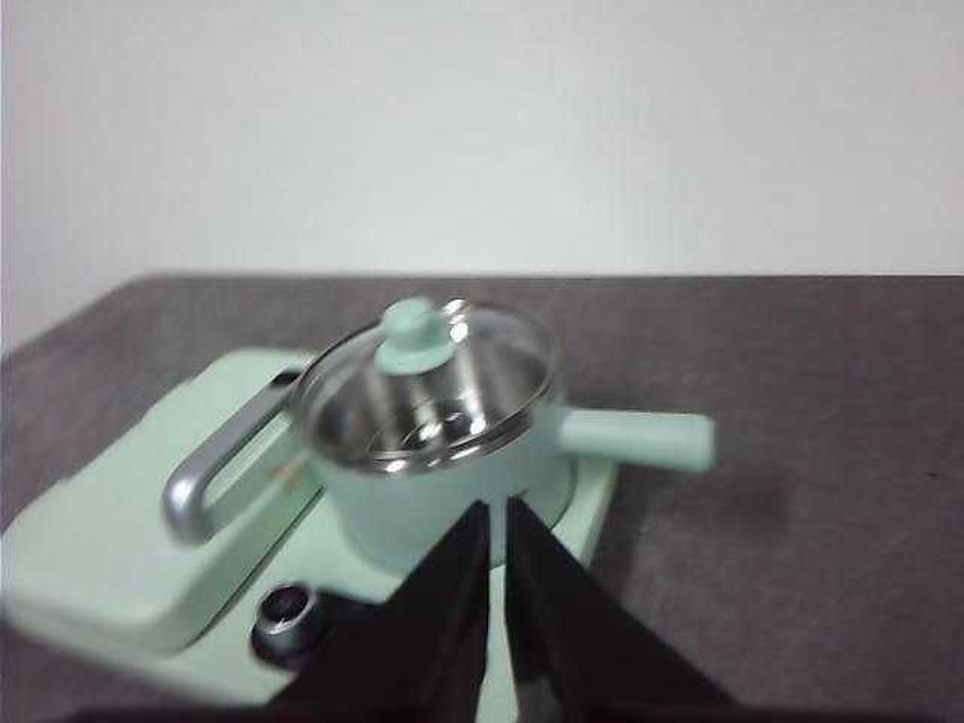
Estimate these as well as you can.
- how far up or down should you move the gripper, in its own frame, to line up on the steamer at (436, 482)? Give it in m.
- down by 0.11 m
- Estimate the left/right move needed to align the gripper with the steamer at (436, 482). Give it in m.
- left by 0.03 m
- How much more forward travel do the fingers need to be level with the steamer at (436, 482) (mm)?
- 192 mm
